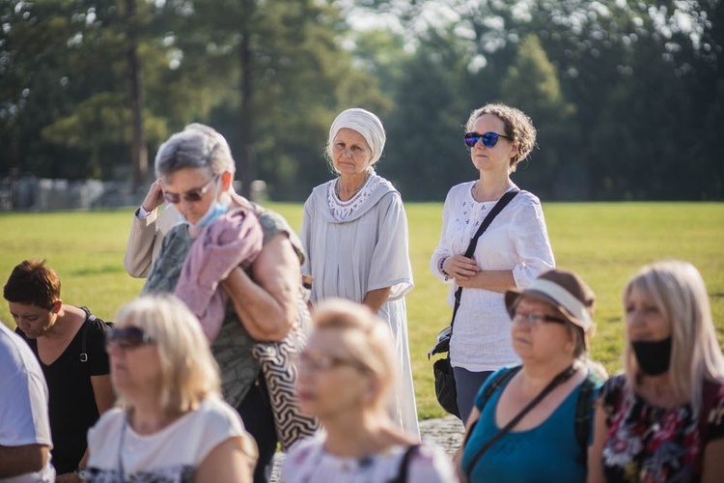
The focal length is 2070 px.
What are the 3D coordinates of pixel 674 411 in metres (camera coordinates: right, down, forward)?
(1.01, 0.55, 6.71)

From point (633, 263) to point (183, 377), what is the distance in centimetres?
4156

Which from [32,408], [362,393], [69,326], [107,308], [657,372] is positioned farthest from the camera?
[107,308]

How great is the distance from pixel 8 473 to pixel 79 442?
2205mm

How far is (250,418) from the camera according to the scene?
809 centimetres

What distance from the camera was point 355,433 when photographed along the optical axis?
228 inches

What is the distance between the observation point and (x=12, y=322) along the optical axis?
88.9 feet

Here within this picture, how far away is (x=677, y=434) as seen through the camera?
6.66m

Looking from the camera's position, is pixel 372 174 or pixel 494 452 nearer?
pixel 494 452

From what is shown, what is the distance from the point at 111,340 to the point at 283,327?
1325mm

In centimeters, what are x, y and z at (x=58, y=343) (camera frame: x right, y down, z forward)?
(-150, 50, 1027)

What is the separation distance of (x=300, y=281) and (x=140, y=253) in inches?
89.7

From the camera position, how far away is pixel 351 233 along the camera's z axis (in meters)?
10.9

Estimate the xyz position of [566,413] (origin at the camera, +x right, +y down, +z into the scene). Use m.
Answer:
(0.74, 0.62, 7.47)

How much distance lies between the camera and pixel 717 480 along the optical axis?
6426 mm

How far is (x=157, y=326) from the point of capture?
252 inches

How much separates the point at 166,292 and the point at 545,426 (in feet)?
5.01

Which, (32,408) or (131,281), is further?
(131,281)

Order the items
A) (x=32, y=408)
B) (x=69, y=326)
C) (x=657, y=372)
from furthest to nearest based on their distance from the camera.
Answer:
(x=69, y=326) → (x=32, y=408) → (x=657, y=372)

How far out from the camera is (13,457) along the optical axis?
8219mm

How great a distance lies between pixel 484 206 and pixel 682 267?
4081 mm

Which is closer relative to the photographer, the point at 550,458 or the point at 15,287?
the point at 550,458

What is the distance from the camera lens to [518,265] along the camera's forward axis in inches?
412
